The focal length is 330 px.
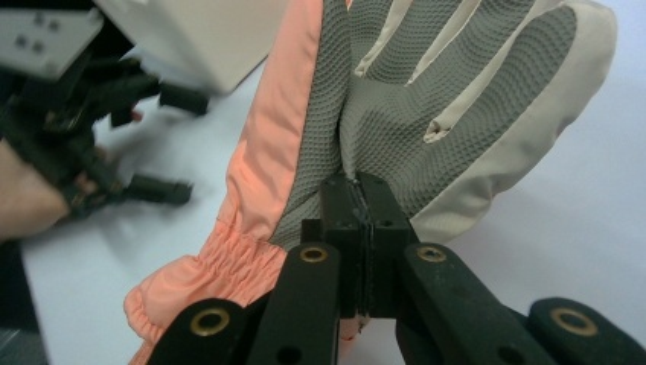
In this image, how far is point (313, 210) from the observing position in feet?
0.396

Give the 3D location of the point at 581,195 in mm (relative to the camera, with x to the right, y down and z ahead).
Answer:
(131, 7, 166)

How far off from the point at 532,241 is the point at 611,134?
7.7 centimetres

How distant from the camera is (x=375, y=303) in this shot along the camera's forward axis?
0.259 feet

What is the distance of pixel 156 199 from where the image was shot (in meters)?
0.230

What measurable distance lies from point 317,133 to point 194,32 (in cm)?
20.0

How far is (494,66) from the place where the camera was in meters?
0.092

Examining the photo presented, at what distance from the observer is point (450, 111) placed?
0.099m

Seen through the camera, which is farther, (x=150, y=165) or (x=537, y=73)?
(x=150, y=165)

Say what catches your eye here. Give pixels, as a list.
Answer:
- textured grey-palmed glove (427, 99)

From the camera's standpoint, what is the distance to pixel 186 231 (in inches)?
9.24

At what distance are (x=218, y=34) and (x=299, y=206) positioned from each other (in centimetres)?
21.0

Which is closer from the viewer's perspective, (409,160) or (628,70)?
(409,160)

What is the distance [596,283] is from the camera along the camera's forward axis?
0.146 m

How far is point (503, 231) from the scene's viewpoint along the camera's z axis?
0.169m

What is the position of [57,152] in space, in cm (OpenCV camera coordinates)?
(-17.6, -1.9, 21.7)

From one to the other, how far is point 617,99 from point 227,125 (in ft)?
0.867

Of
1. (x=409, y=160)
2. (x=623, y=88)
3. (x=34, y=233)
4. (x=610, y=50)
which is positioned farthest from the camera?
(x=34, y=233)
